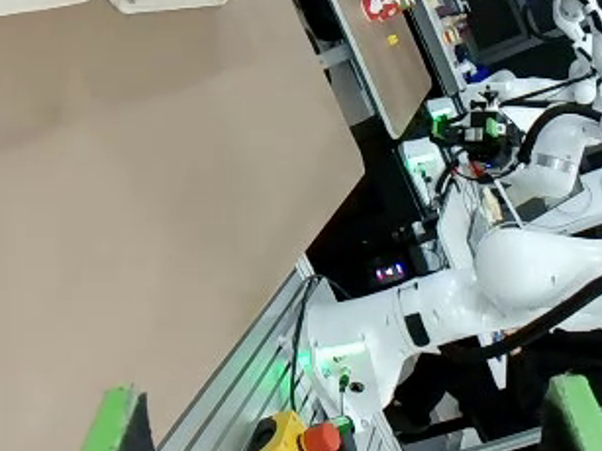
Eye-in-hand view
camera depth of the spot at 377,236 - 2203 mm
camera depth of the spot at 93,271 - 486 mm
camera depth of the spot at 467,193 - 2556 mm
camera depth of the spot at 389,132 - 2039 mm
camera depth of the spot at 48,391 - 406 mm
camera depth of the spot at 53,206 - 469 mm
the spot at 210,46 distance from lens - 792 mm
